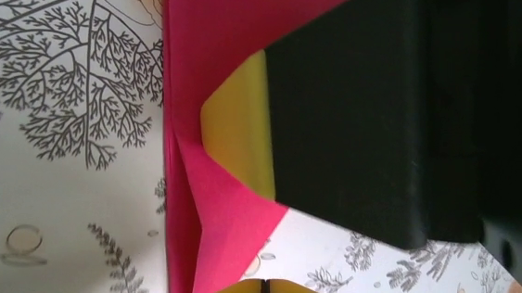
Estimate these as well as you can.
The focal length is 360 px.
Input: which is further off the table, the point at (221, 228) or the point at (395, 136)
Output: point at (395, 136)
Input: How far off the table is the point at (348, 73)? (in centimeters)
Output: 5.9
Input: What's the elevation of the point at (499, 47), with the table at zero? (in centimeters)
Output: 7.9
